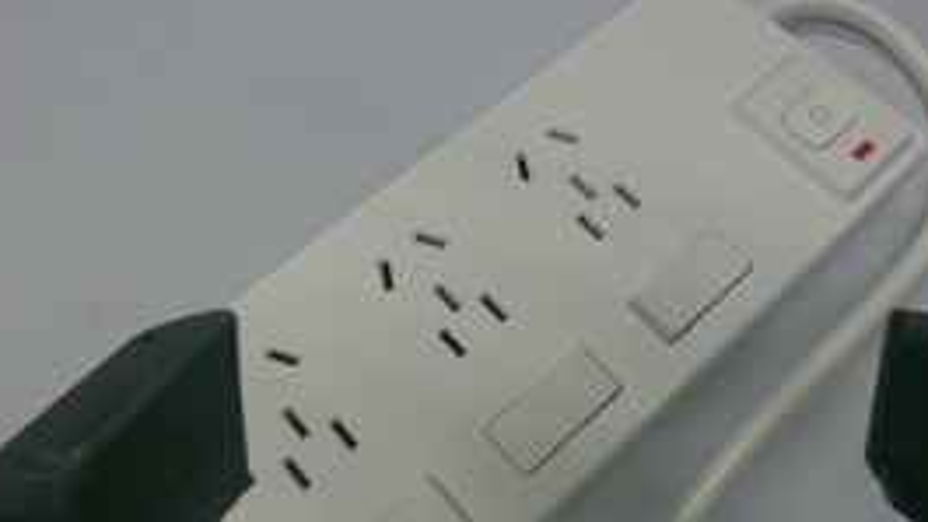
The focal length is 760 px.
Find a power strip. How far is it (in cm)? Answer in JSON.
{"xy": [499, 317], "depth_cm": 17.4}
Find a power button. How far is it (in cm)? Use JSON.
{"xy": [824, 113], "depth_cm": 19.0}
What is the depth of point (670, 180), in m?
0.19
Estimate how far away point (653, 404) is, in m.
0.16
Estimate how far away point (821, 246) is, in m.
0.18
